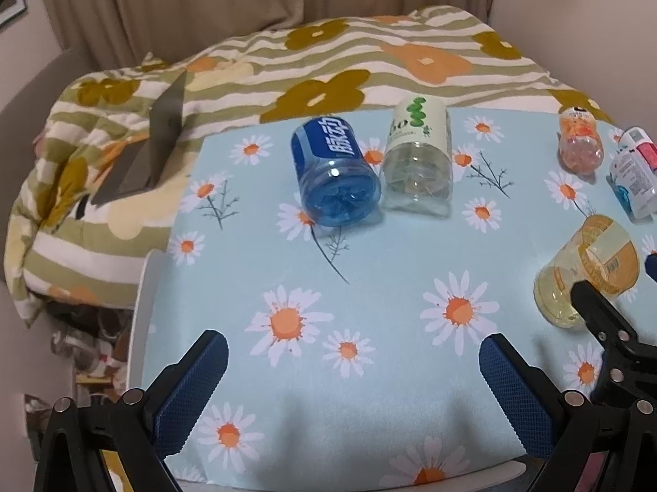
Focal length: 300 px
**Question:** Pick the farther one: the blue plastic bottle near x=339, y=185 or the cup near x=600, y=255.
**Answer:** the blue plastic bottle

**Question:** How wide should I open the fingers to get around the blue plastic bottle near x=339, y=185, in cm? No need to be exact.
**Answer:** 6 cm

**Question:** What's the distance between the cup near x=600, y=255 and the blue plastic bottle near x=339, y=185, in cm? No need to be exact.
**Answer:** 19 cm

